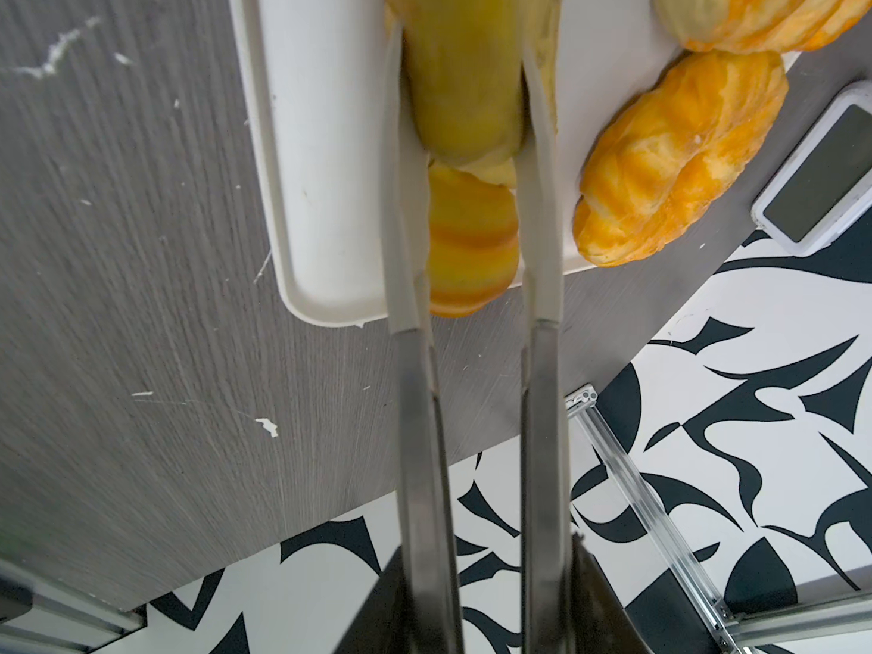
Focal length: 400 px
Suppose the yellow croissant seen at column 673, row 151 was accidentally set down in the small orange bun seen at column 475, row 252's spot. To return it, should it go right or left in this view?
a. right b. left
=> a.
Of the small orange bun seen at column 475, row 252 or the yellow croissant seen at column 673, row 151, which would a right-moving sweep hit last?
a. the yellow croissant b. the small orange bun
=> a.
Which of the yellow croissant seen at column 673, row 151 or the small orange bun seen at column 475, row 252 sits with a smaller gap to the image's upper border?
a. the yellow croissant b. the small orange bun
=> a.
